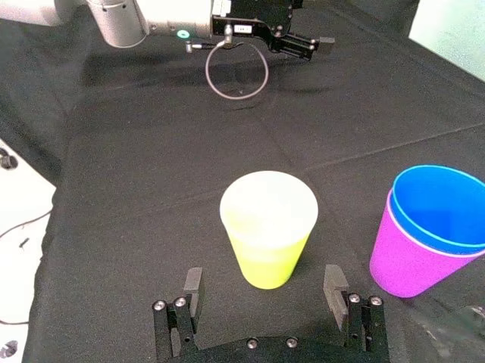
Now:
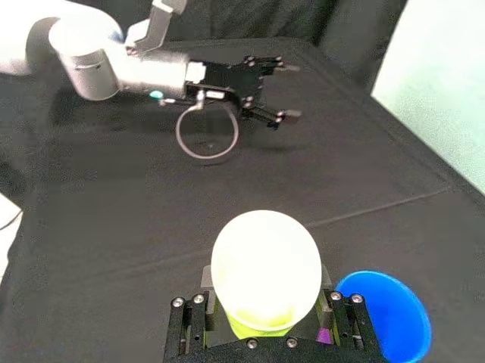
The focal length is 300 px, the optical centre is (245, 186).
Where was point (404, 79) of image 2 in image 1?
[443, 24]
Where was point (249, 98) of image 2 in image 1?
[279, 27]
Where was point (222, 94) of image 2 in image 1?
[250, 28]
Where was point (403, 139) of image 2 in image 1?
[448, 73]
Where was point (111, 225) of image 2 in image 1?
[147, 166]
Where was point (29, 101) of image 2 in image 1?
[63, 83]
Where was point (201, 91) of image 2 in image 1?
[228, 26]
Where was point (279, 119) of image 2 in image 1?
[312, 47]
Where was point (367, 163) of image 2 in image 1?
[409, 98]
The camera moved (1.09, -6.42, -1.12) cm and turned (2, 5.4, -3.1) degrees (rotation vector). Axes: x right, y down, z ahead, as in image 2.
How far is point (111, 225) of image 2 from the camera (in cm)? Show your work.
Same point in image 1: (147, 166)
Lens distortion: small
Corrected for the turn = (147, 166) rotated by (-2, -5.4, 3.1) degrees = (116, 170)
Disparity in y = 170 − 225 = -55 px
Pixels from centre = 170 − 186 = -16 px
Depth = (focal length × move down − pixels from centre × move ahead) / disparity = (300 × (-6.42) − (-16) × (-1.12)) / (-55) = (-1926 − 17.92) / (-55) = -1943.92 / (-55) = 35.3 cm
